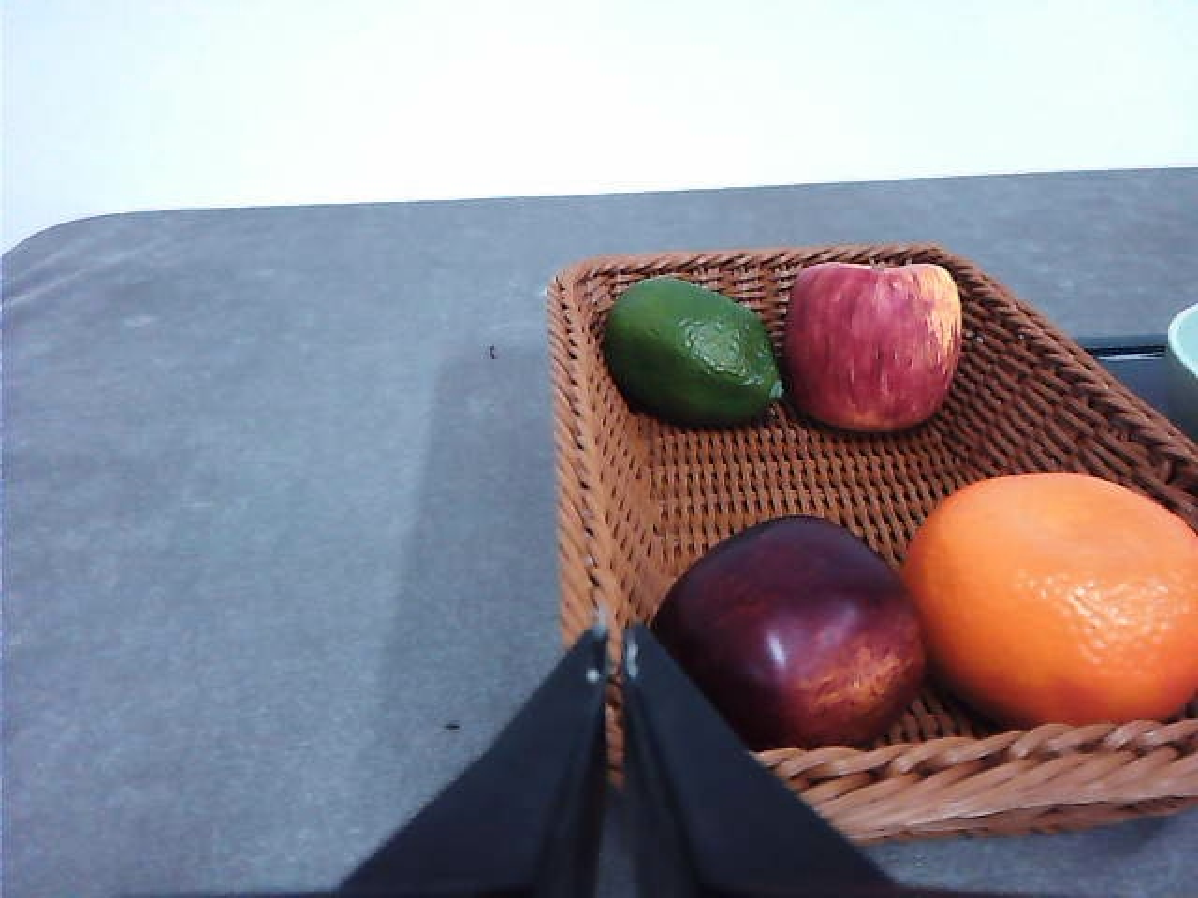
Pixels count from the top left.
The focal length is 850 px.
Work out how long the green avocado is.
8.3cm end to end.
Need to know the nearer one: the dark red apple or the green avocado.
The dark red apple is the nearer one.
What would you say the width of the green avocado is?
Close to 5.9cm.
